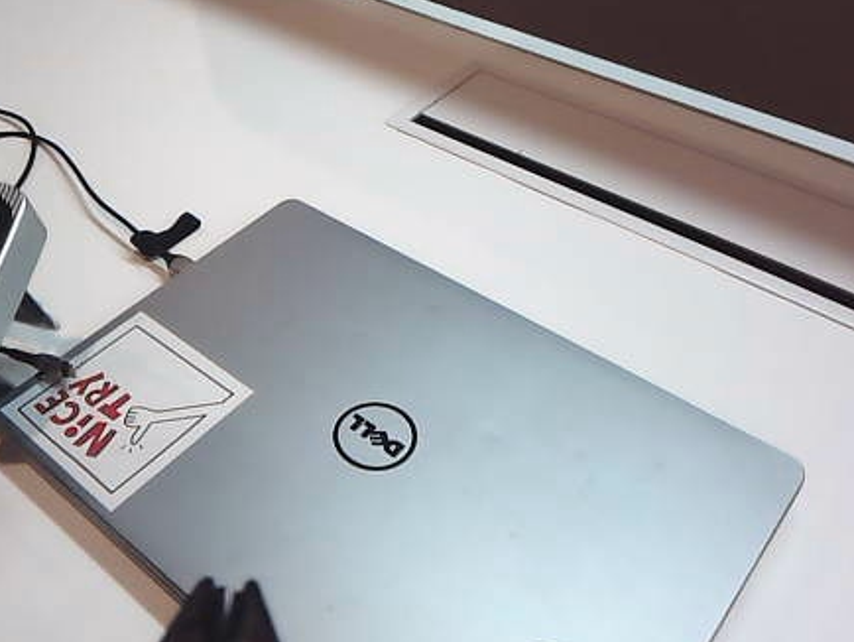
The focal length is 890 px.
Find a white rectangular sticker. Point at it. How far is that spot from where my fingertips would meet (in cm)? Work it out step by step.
Where the fingertips would meet: pixel (232, 619), depth ≈ 9.6 cm
White rectangular sticker: pixel (140, 396), depth ≈ 45.3 cm
Ahead = object depth - fingertip depth = 45.3 - 9.6 = 35.7 cm
Right of the fingertips ≈ -8.0 cm
Down from the fingertips ≈ 2.7 cm
Distance = √(ahead² + right² + down²) = √(35.7² + (-8.0)² + 2.7²) = 36.7 cm
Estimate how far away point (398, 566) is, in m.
0.380
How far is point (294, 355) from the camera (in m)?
0.470
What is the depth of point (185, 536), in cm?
39.3
